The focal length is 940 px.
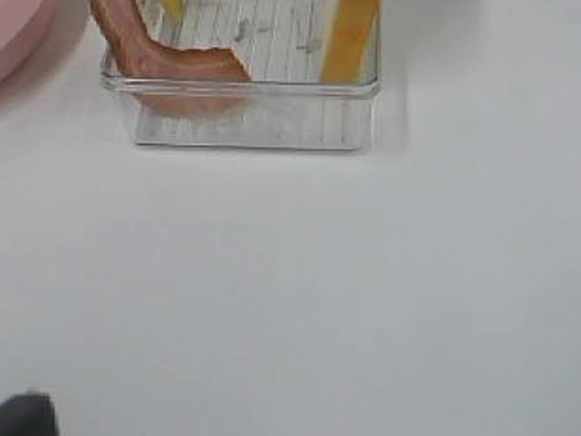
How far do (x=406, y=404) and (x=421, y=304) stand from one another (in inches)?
1.93

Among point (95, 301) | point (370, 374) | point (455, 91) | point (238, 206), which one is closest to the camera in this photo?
point (370, 374)

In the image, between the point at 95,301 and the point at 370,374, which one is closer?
the point at 370,374

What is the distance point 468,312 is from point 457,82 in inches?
5.76

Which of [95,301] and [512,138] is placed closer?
[95,301]

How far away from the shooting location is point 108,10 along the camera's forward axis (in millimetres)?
446

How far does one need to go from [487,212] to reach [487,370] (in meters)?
0.086

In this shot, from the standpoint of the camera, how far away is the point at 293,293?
0.415m

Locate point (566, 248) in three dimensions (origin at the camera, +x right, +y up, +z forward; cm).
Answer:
(12.6, -1.4, 42.5)

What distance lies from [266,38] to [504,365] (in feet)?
0.770

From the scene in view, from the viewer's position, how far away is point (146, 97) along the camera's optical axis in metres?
0.452

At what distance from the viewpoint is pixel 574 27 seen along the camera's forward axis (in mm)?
520

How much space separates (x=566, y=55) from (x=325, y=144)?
14.7cm

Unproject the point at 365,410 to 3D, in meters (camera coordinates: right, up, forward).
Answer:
(0.030, -0.077, 0.378)

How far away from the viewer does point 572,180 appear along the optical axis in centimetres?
45.1

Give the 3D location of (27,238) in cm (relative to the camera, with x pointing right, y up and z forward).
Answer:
(-12.1, -0.9, 44.2)

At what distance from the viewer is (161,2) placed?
51.7cm

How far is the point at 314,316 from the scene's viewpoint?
408 mm

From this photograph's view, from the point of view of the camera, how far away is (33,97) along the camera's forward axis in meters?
0.502

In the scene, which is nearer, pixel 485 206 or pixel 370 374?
pixel 370 374

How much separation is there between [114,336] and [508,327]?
0.168m

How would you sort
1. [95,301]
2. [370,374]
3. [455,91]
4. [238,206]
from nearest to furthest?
[370,374] → [95,301] → [238,206] → [455,91]

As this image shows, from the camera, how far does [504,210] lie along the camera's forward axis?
44.0 cm
